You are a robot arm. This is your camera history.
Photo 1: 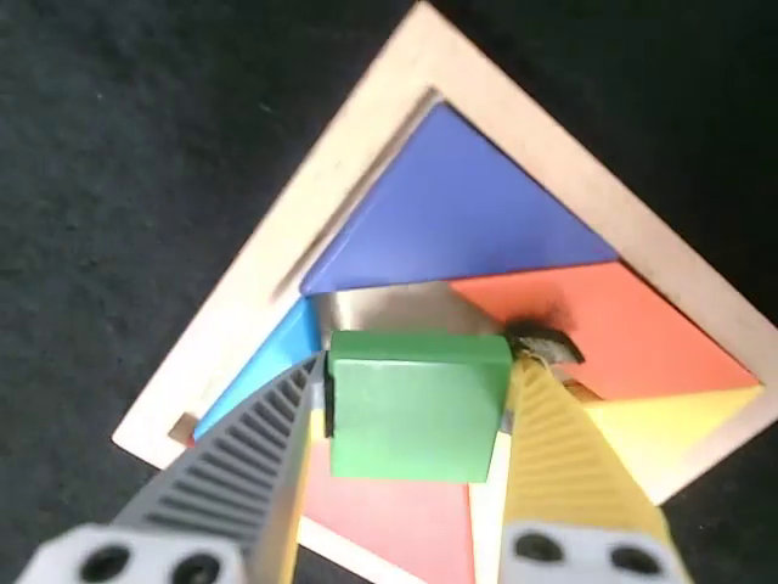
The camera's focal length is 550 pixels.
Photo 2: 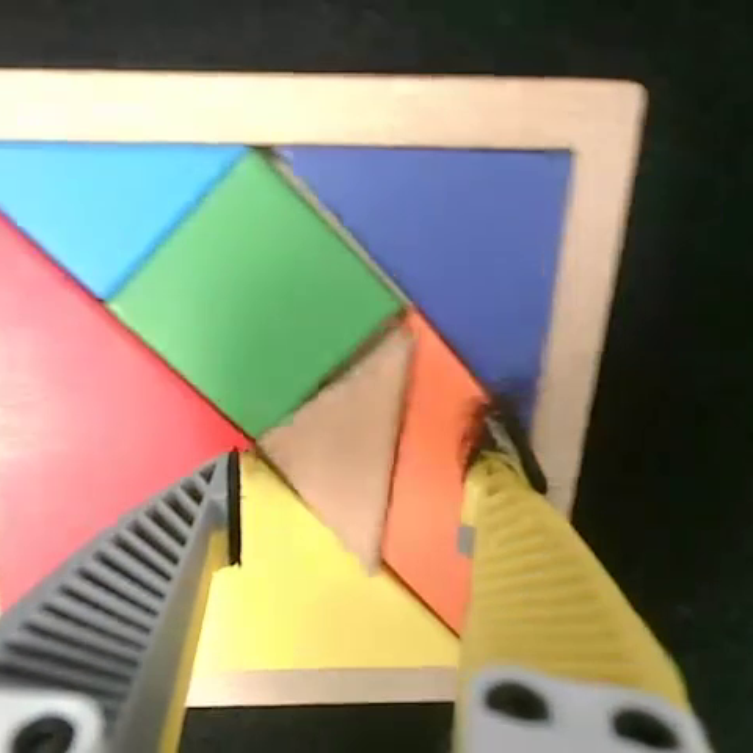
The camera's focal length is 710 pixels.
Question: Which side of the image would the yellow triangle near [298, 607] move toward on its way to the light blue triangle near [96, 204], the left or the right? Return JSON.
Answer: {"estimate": "left"}

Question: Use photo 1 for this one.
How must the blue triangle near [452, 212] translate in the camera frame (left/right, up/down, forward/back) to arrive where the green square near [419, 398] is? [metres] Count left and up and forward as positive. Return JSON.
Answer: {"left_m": 0.006, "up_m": -0.037, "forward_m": 0.004}

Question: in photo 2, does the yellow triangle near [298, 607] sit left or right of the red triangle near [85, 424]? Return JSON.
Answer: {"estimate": "right"}

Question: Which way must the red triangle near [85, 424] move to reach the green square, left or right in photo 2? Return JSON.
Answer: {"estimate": "right"}

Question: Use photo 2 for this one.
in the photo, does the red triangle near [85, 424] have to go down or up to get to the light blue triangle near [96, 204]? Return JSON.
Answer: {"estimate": "up"}

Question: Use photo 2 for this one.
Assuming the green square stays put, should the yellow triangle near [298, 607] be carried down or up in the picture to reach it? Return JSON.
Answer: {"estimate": "up"}

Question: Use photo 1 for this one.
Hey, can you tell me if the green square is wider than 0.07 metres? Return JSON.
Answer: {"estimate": false}

